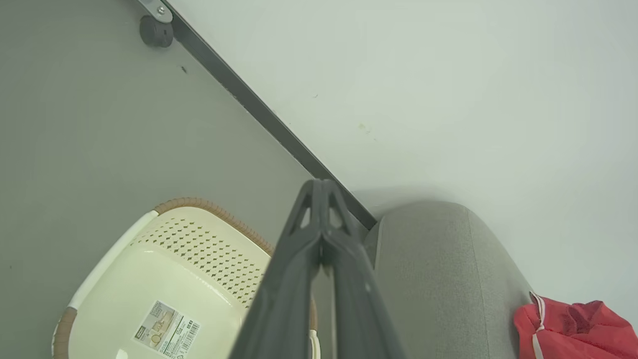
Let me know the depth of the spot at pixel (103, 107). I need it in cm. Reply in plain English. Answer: Along the camera's viewing axis, the spot at pixel (103, 107) is 48.6 centimetres out.
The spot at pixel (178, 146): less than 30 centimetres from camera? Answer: No.
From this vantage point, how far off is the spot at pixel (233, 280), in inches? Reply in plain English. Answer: The estimated depth of the spot at pixel (233, 280) from the camera is 20.0 inches.
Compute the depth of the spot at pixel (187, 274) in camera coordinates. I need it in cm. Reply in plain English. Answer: The spot at pixel (187, 274) lies at roughly 49.5 centimetres from the camera.
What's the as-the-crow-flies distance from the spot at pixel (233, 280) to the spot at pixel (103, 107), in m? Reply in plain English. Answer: The spot at pixel (103, 107) lies at a distance from the spot at pixel (233, 280) of about 0.358 metres.
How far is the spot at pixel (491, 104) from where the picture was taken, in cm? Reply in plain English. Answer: The spot at pixel (491, 104) has a depth from the camera of 59.4 centimetres.
